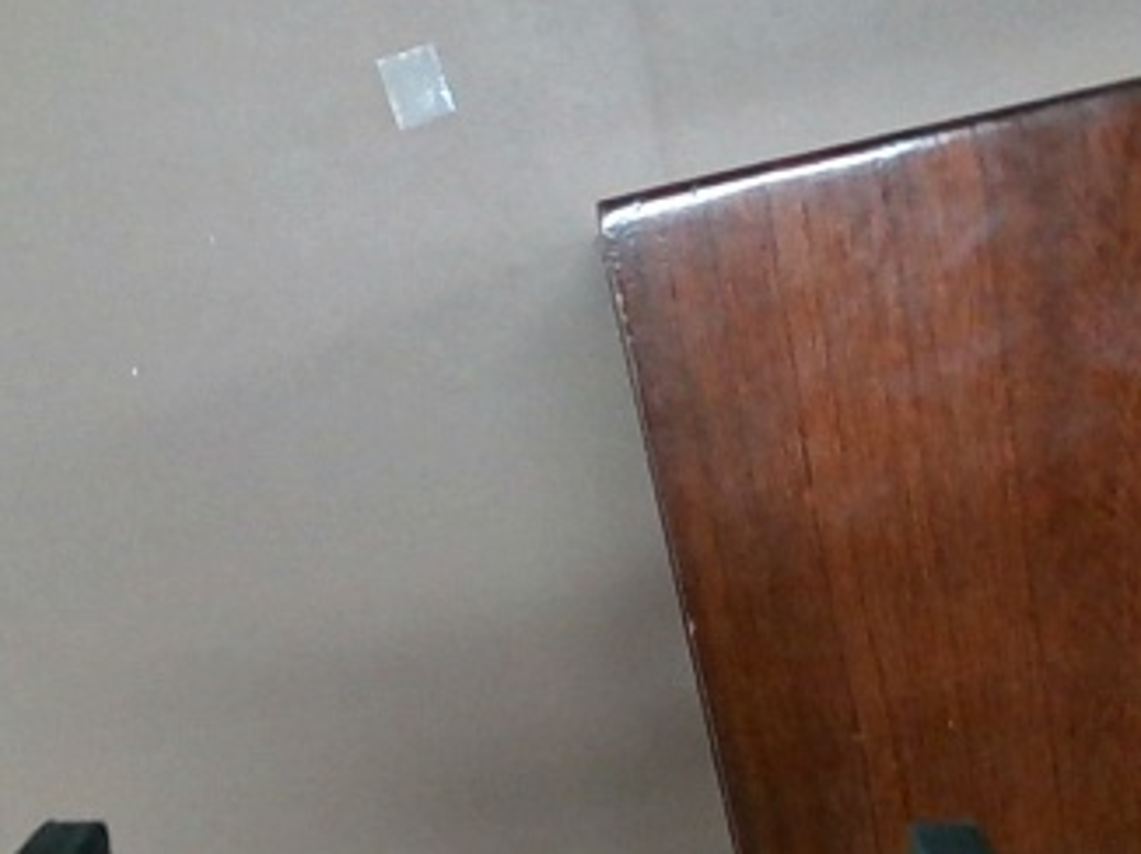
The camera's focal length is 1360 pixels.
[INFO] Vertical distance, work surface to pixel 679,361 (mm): 0
